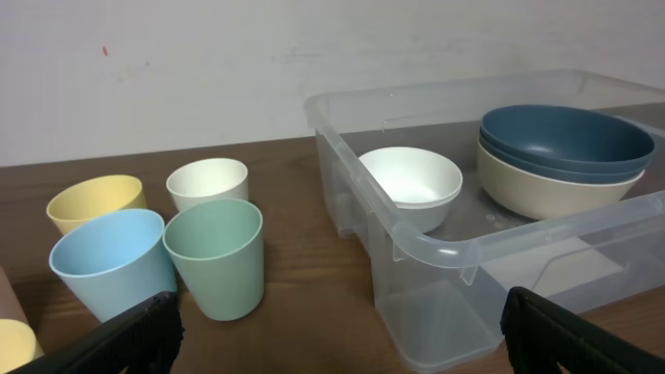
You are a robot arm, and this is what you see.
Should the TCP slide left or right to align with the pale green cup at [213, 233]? That's left.
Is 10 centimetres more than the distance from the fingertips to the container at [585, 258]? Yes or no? No.
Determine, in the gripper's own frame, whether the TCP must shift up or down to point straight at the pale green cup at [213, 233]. To aim directly at the pale green cup at [213, 233], the end effector must shift, in its own frame, down.
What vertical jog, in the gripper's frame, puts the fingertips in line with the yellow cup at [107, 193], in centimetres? The up/down move of the end effector in its own frame that lines it up with the yellow cup at [107, 193] is 8.1 centimetres down.
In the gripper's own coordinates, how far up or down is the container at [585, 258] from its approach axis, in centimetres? In the gripper's own frame, the vertical correction needed to align with the container at [585, 258] is 6.5 centimetres down.
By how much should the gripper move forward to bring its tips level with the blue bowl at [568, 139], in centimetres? 33.2 centimetres in the pointing direction.
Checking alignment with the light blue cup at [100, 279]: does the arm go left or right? Easy: left.
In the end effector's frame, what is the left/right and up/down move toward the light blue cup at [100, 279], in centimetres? It's 16.1 centimetres left and 8.6 centimetres down in the gripper's frame.
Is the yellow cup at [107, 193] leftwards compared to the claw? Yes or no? Yes.
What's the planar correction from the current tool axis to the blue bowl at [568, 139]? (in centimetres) The sideways and vertical offset from the gripper's axis to the blue bowl at [568, 139] is 29.3 centimetres right and 5.8 centimetres down.
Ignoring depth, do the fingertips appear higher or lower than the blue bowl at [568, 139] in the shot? In the shot, the fingertips appear lower than the blue bowl at [568, 139].
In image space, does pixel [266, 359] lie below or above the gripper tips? In the picture, pixel [266, 359] is below the gripper tips.
